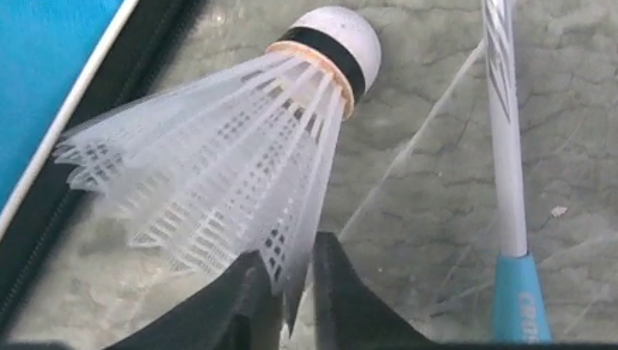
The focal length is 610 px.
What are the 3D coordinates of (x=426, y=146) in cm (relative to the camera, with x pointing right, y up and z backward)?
(3.5, 0.8, -17.9)

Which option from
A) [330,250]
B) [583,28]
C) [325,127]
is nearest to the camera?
[330,250]

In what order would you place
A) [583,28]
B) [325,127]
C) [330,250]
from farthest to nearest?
1. [583,28]
2. [325,127]
3. [330,250]

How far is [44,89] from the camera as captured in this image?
6.46 inches

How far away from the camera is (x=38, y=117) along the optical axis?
0.542ft

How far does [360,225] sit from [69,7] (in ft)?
0.331

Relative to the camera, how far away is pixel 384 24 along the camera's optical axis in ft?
0.568

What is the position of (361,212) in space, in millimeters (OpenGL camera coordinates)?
(16, -11, -182)

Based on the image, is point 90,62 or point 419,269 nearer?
point 90,62

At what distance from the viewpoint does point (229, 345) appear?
81 millimetres

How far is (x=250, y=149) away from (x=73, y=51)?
0.056 metres

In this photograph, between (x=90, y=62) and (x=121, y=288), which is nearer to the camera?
(x=90, y=62)

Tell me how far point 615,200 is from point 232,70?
0.392 ft

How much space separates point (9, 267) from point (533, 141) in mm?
157

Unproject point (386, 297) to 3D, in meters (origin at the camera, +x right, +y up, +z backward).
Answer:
(0.024, -0.037, -0.187)

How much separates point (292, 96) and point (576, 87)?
0.280 feet

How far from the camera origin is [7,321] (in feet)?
0.605

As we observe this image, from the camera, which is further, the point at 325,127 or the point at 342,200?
the point at 342,200

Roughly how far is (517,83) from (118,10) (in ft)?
0.370

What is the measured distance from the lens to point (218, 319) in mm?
90

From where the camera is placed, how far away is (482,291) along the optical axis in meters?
0.186

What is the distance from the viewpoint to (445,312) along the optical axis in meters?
0.188

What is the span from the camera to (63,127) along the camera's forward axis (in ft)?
0.542
